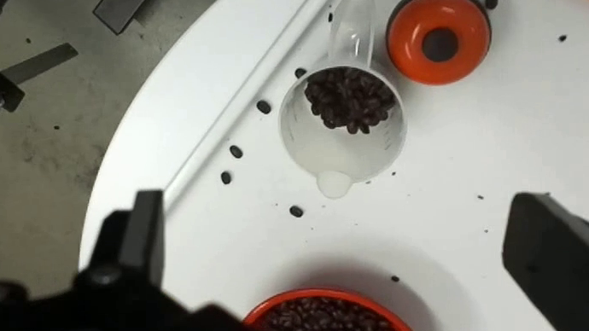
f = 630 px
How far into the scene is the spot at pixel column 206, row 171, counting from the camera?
21.3 in
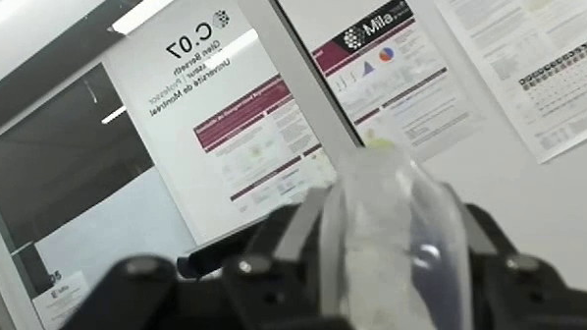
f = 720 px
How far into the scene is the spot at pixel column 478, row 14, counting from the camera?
124.5 in
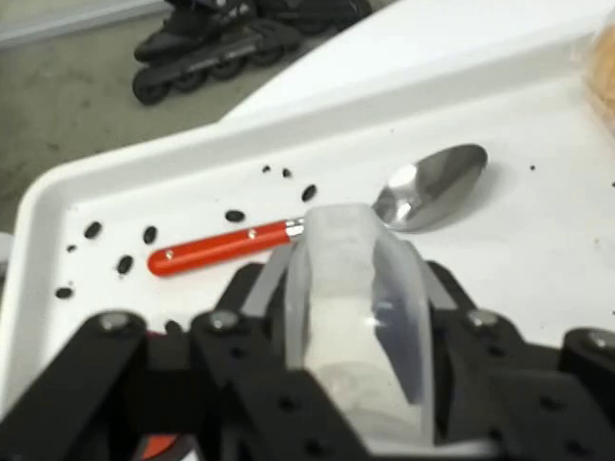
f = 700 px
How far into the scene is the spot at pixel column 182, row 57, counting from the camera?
62.2 in
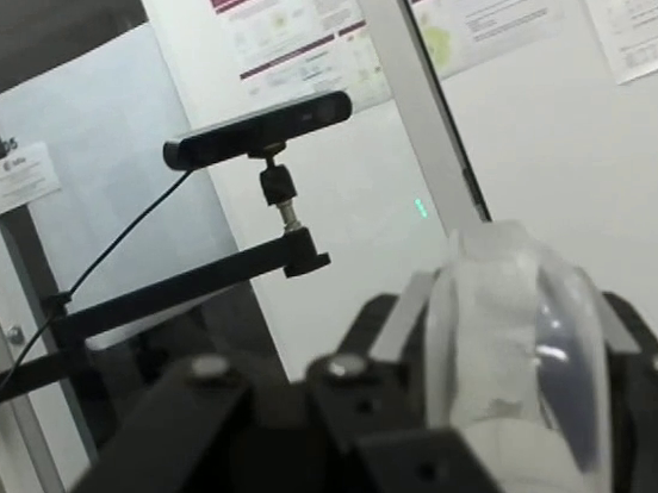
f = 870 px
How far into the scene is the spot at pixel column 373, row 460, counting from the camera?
3.9 in
